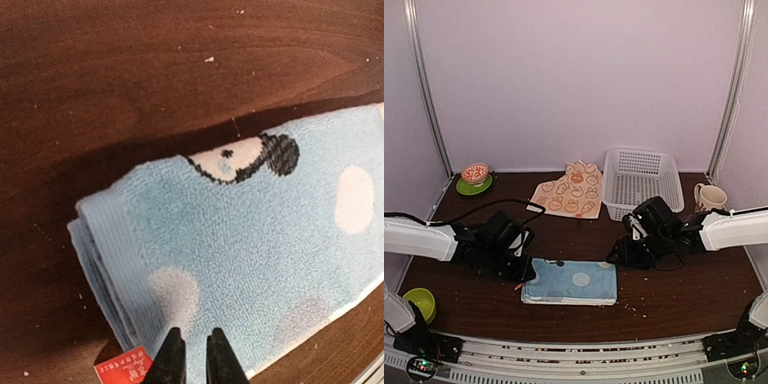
Prompt: Fingertips to the red label @ (123, 370), what's the distance?
Response: Close to 44 mm.

